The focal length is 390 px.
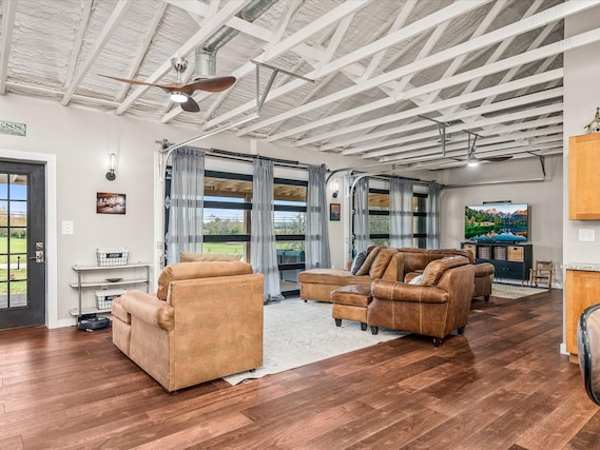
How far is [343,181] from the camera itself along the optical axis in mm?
8644

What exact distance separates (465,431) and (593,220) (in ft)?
8.56

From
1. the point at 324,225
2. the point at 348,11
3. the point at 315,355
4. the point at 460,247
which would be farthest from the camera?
the point at 460,247

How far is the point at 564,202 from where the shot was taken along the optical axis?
4005 millimetres

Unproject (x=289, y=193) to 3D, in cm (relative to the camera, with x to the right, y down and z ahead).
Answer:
(-20, -63, 779)

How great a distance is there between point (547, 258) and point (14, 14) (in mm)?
10017

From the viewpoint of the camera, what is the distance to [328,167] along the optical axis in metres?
8.36

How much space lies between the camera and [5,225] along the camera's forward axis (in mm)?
5023

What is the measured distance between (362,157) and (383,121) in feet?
10.6

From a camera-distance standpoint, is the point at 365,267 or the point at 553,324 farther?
the point at 365,267

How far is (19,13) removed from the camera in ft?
12.2

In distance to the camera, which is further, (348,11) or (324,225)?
(324,225)

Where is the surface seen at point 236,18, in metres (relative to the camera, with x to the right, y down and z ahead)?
(-0.55, -1.81, 3.44)

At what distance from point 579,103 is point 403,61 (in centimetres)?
228

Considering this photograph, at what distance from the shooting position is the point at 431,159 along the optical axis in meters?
9.23

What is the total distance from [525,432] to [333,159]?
6712mm

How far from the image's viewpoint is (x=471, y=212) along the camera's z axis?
9.98 m

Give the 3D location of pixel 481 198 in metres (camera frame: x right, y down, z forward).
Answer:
(4.75, -0.69, 10.09)

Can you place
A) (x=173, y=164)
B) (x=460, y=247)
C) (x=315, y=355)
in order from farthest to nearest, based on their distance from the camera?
1. (x=460, y=247)
2. (x=173, y=164)
3. (x=315, y=355)

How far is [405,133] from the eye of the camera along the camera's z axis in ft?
26.0

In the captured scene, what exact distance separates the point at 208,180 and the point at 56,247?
2407 millimetres

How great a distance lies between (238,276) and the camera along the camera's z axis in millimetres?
3356

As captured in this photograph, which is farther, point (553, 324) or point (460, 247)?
point (460, 247)
